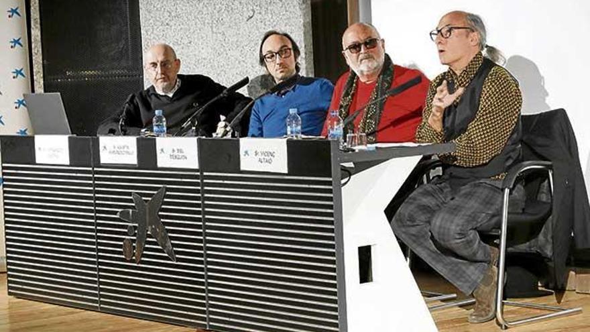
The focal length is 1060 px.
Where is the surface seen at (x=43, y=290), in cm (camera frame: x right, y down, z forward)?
(-125, 62, 529)

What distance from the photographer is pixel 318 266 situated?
3.95m

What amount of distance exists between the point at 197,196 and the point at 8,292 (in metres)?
1.59

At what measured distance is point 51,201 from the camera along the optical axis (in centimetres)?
519

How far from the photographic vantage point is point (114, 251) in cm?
491

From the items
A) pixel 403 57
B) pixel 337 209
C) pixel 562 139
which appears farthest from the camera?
pixel 403 57

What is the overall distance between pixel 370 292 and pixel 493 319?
28.6 inches

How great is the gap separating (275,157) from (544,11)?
5.96ft

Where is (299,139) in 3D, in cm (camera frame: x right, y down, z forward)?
(2, -10, 399)

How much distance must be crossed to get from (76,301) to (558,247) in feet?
7.49

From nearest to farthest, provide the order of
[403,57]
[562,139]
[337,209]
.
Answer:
1. [337,209]
2. [562,139]
3. [403,57]

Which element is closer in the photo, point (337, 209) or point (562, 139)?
point (337, 209)

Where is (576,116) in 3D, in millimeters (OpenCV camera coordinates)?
(1346, -237, 5074)

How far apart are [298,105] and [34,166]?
136 cm

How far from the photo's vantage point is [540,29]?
518 cm

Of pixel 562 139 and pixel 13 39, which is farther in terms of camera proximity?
pixel 13 39

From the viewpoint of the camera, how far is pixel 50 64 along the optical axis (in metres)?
6.53

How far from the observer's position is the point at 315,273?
13.0 feet

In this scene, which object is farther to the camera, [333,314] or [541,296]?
[541,296]

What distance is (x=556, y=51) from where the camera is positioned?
5.12 meters

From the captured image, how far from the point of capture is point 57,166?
513 cm

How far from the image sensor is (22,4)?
6484 millimetres

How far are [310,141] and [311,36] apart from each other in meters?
2.40
